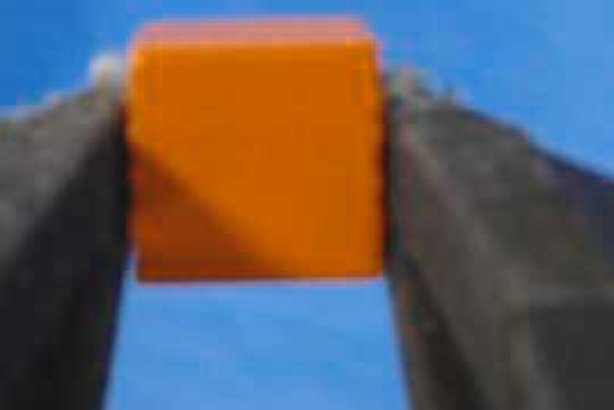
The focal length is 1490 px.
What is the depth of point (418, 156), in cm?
12.3
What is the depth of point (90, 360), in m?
0.132
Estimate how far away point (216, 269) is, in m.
0.134
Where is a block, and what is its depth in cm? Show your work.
Pixel: (255, 117)
Opposite edges: (132, 152), (381, 147)
Span in pixels = sqrt((381 - 132)**2 + (152 - 147)**2) = 249 px
Actual span ~ 2.2 cm
Distance from the camera = focal length * actual span / span in pixels = 1490 * 2.2 / 249 = 13.2 cm
